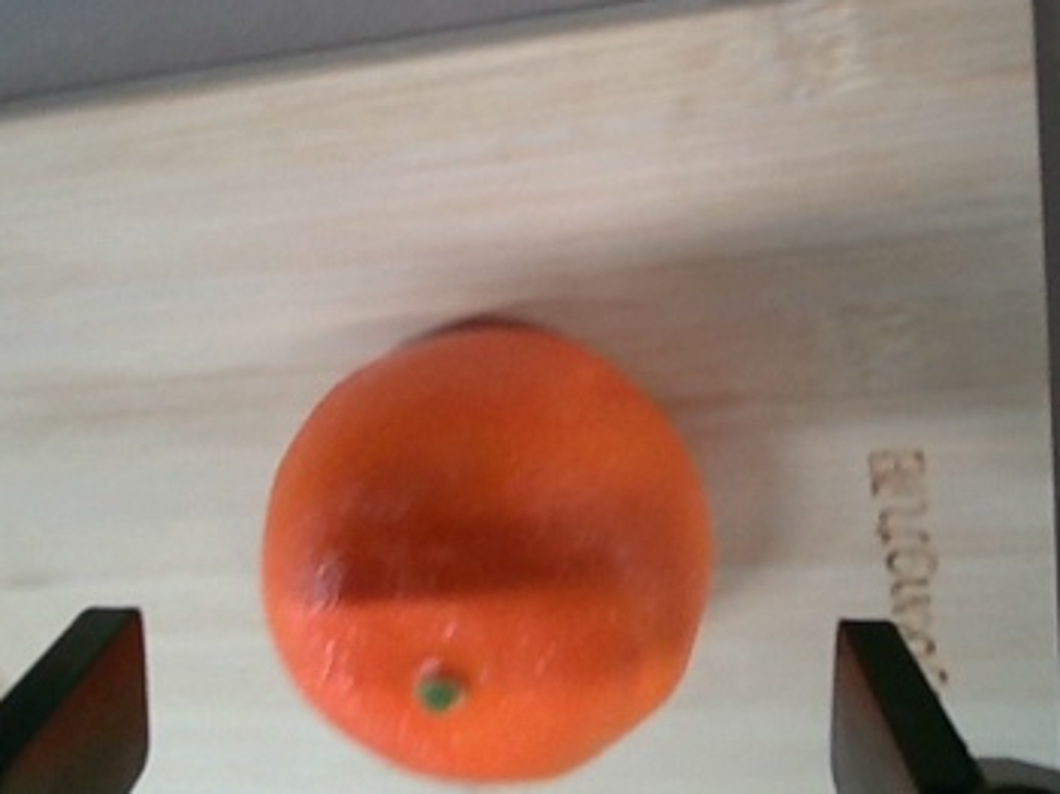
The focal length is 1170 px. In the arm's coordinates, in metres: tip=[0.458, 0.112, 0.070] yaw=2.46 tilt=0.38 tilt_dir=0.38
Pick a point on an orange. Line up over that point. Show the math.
Orange: pixel (487, 550)
Spot straight below the gripper: (511, 622)
Gap right in the picture ≈ -0.005 m
Gap up in the picture ≈ 0.010 m
Picture right, in the arm's axes = (cos(yaw), sin(yaw)) = (cos(2.46), sin(2.46)) = (-0.777, 0.630)
Picture up, in the arm's axes = (-sin(yaw), cos(yaw)) = (-0.630, -0.777)
Move = gap right × picture right + gap up × picture up = -0.005 × (-0.777, 0.630) + 0.010 × (-0.630, -0.777) = (-0.002, -0.011) m
Goal = tip + move = (0.458, 0.112) + (-0.002, -0.011) = (0.456, 0.101) m
Length of the move = √((-0.002)² + (-0.011)²) = 0.011 m
Already lined up (within 0.02 m)? 0.011 < 0.02, so yes
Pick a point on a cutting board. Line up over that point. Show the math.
Cutting board: pixel (345, 288)
Spot straight below the gripper: (511, 622)
Gap right in the picture ≈ -0.043 m
Gap up in the picture ≈ 0.028 m
Picture right, in the arm's axes = (cos(yaw), sin(yaw)) = (cos(2.46), sin(2.46)) = (-0.777, 0.630)
Picture up, in the arm's axes = (-sin(yaw), cos(yaw)) = (-0.630, -0.777)
Move = gap right × picture right + gap up × picture up = -0.043 × (-0.777, 0.630) + 0.028 × (-0.630, -0.777) = (0.016, -0.049) m
Goal = tip + move = (0.458, 0.112) + (0.016, -0.049) = (0.474, 0.063) m
Length of the move = √(0.016² + (-0.049)²) = 0.052 m
Already lined up (within 0.02 m)? 0.052 ≥ 0.02, so no
